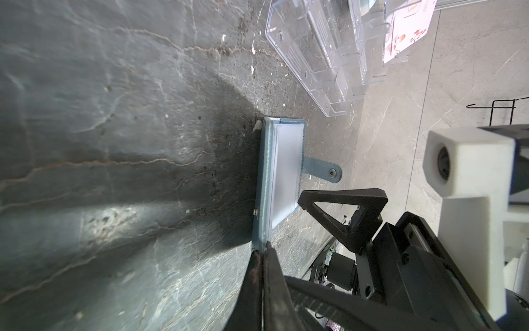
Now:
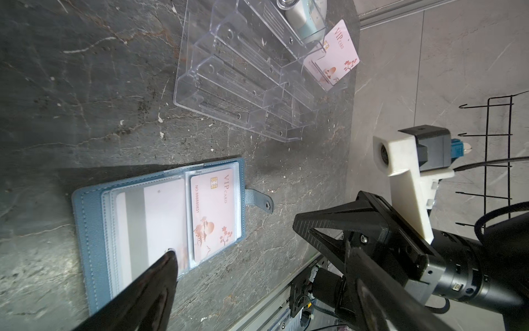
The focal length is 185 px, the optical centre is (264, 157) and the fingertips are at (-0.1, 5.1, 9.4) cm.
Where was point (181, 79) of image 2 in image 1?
[274, 6]
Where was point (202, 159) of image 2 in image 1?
[277, 114]
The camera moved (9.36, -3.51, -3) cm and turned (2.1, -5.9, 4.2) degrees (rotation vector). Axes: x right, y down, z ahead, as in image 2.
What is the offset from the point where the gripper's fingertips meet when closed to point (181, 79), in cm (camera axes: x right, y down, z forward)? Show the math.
Match in image 1: (274, 6)
Lens distortion: small
With the camera's turn undone = (274, 6) rotated by (-2.1, 5.9, -4.2) degrees = (282, 15)
Shift in x = 282 - 181 = 101 px
Pixels from centre = 282 - 264 = 18 px
Depth = (focal length × move right - pixels from centre × move ahead) / shift = (185 × 9.36 - 18 × (-3)) / 101 = (1731.6 - (-54)) / 101 = 1785.6 / 101 = 17.7 cm
Right of the camera ≈ -7.9 cm
Down from the camera ≈ -6.9 cm
From the fingertips = (right, down, depth) - fingertips = (-7.9, -6.9, 17.7) - (-0.1, 5.1, 9.4) = (-7.8, -12.0, 8.3) cm
Between the fingers? no
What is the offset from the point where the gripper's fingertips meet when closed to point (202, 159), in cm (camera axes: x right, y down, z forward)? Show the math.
Match in image 1: (277, 114)
Lens distortion: small
With the camera's turn undone = (277, 114) rotated by (-2.1, 5.9, -4.2) degrees = (293, 119)
Shift in x = 293 - 202 = 91 px
Pixels from centre = 293 - 264 = 29 px
Depth = (focal length × move right - pixels from centre × move ahead) / shift = (185 × 9.36 - 29 × (-3)) / 91 = (1731.6 - (-87)) / 91 = 1818.6 / 91 = 20.0 cm
Right of the camera = (x - centre x) × depth / focal length = (202 - 264) × 20.0 / 185 = -6.7 cm
Down from the camera = (y - centre y) × depth / focal length = (159 - 157) × 20.0 / 185 = 0.2 cm
From the fingertips = (right, down, depth) - fingertips = (-6.7, 0.2, 20.0) - (-0.1, 5.1, 9.4) = (-6.6, -4.9, 10.6) cm
Between the fingers? no
